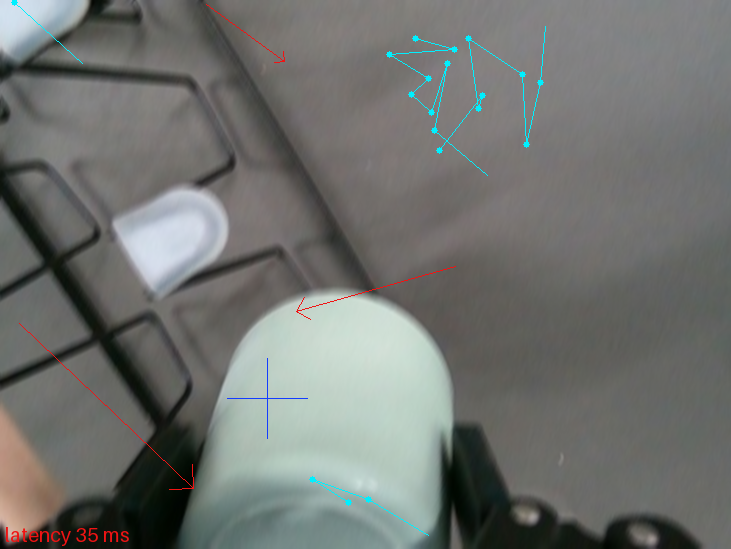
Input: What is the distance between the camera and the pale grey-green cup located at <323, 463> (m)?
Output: Around 0.123 m.
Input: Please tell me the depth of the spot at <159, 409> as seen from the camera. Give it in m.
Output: Around 0.313 m.
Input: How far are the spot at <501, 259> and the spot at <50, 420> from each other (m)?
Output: Around 0.249 m.
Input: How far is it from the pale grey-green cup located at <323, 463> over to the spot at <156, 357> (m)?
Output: Around 0.210 m.
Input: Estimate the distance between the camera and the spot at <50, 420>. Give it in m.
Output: Around 0.316 m.
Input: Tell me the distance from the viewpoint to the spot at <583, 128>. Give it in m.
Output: Around 0.284 m.
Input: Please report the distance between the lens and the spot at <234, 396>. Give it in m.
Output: Around 0.154 m.
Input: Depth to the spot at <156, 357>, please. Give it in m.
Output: Around 0.308 m.
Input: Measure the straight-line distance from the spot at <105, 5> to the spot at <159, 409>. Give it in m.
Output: Around 0.199 m.
